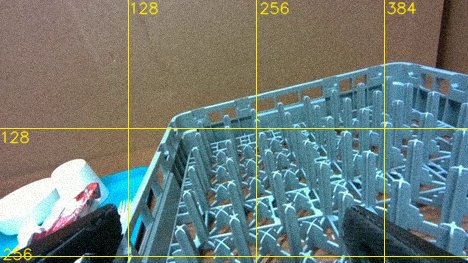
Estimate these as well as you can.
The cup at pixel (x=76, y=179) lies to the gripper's left.
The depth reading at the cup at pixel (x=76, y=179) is 0.418 m.
